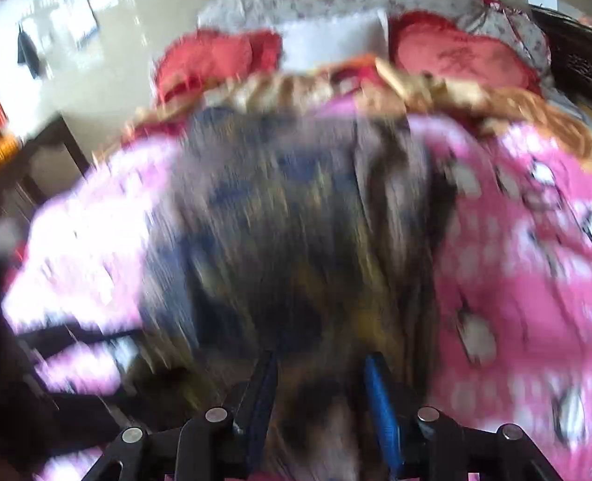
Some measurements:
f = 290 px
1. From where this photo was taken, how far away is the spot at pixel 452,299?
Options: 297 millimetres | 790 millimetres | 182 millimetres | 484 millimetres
182 millimetres
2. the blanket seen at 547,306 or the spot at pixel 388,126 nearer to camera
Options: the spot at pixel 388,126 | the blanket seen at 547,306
the blanket seen at 547,306
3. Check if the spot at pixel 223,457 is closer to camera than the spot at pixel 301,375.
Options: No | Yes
Yes
